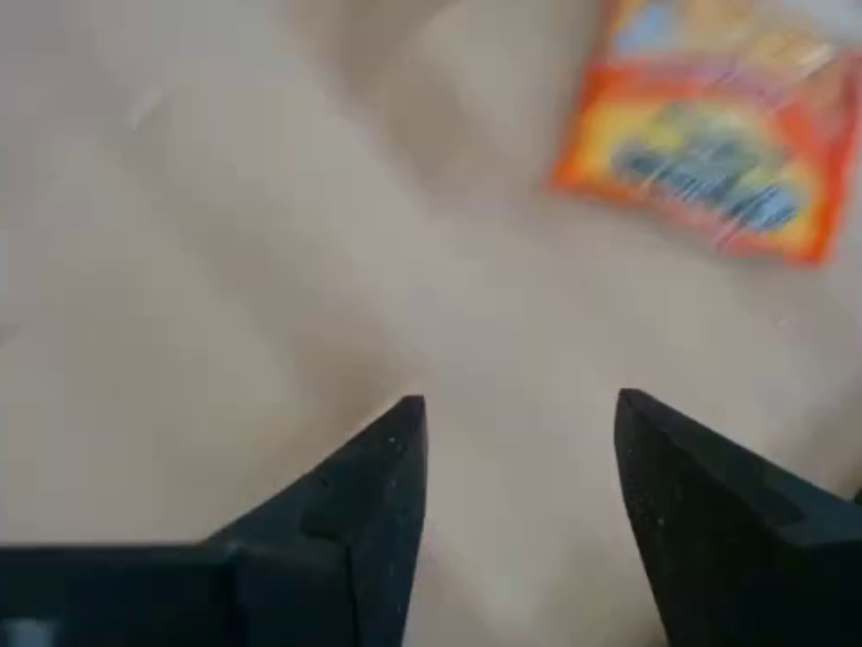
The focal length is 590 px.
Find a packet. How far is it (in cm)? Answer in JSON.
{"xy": [721, 119], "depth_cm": 25.9}
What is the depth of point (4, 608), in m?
0.037
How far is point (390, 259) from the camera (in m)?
0.256
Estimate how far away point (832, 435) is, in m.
0.284
